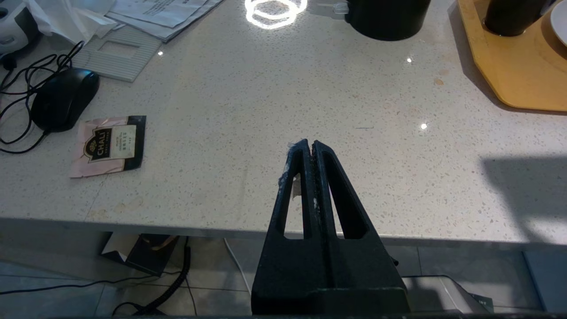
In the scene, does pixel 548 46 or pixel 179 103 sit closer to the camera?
pixel 179 103

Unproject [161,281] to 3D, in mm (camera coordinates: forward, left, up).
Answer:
(1095, 475, -459)

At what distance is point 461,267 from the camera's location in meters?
1.081

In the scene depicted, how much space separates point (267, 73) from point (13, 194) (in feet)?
1.258

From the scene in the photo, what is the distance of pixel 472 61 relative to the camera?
46.4cm

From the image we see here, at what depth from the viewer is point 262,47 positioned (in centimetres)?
49.1

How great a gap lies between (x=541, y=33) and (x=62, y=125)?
0.788 m

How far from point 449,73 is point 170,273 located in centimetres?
113.1

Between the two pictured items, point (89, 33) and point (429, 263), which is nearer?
point (89, 33)

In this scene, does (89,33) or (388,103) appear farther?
(89,33)

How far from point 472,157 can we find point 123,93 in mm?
515

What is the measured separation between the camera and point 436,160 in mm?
372

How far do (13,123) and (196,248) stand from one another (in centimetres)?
85.9

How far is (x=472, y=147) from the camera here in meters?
0.381

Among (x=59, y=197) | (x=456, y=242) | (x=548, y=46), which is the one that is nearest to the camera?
(x=456, y=242)

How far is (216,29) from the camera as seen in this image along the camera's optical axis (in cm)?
51.6

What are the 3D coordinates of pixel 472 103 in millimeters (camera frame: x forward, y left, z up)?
(419, -279, 88)

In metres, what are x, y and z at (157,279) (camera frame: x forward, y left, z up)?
(1.100, 0.494, -0.454)

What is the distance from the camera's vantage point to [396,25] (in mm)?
470

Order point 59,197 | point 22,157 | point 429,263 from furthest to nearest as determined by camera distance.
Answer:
point 429,263
point 22,157
point 59,197

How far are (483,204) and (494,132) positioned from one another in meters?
0.117

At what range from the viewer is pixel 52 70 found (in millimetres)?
463

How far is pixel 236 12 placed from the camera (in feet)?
1.774
